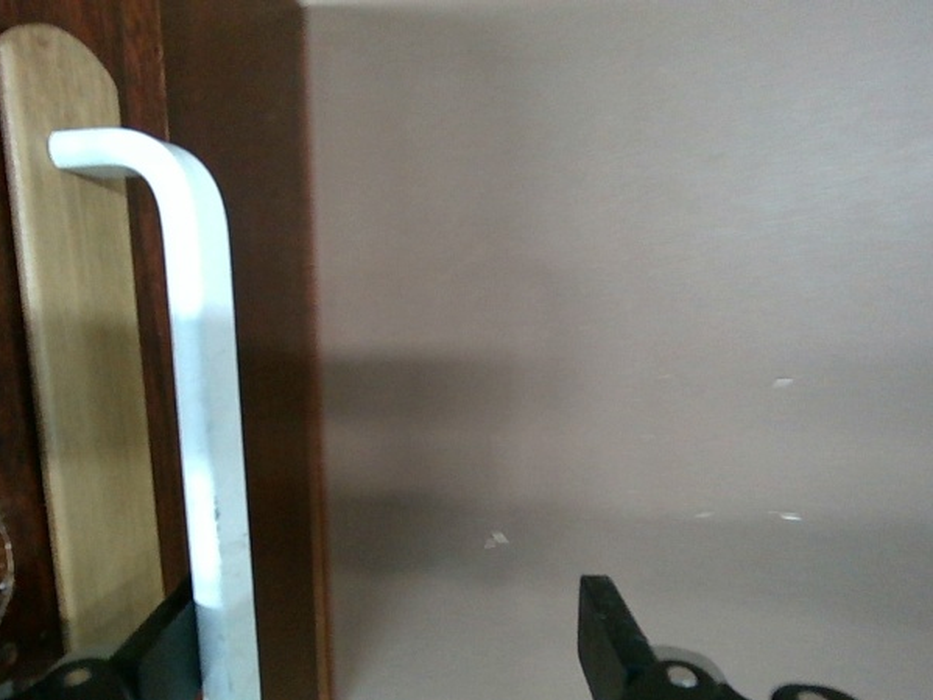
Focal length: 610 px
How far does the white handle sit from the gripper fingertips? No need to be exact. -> about 131 mm
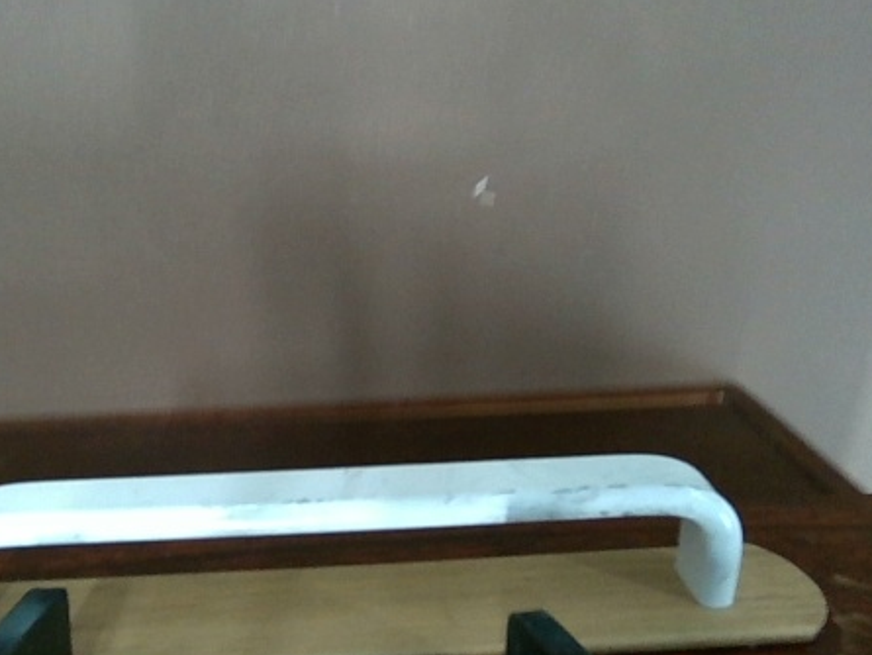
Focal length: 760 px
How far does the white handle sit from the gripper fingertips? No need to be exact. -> about 73 mm
